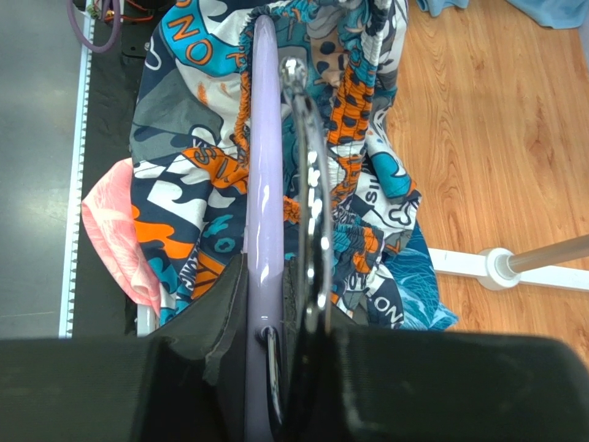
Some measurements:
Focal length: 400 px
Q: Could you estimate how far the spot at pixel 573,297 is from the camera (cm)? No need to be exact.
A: 63 cm
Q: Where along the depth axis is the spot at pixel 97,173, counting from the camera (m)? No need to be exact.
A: 0.46 m
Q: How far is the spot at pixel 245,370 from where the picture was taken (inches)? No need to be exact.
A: 4 in
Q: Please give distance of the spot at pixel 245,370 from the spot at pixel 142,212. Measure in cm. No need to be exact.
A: 26 cm
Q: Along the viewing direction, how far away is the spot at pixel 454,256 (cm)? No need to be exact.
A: 56 cm
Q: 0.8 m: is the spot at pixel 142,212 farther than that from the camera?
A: no
